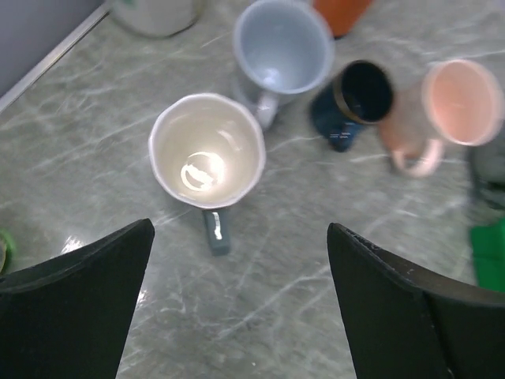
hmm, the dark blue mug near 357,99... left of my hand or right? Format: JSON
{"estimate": "right"}
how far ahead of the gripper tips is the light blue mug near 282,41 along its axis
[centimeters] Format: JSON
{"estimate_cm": 19.4}
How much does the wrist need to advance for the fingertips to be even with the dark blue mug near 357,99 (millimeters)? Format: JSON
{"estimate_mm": 218}
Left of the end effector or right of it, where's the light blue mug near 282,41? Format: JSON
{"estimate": "right"}
